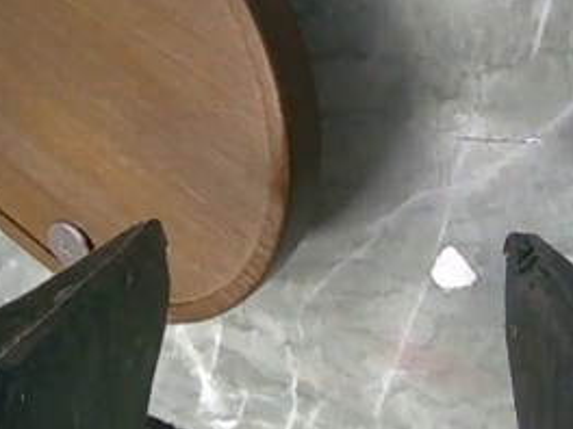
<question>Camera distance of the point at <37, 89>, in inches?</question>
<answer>7.5 inches</answer>
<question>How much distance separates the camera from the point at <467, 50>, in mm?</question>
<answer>159 millimeters</answer>
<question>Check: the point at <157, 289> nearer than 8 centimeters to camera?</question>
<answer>no</answer>
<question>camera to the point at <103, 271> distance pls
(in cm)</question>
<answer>12.2 centimeters</answer>
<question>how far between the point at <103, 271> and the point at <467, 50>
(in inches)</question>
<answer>2.9 inches</answer>
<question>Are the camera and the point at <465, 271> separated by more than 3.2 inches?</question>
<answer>yes</answer>
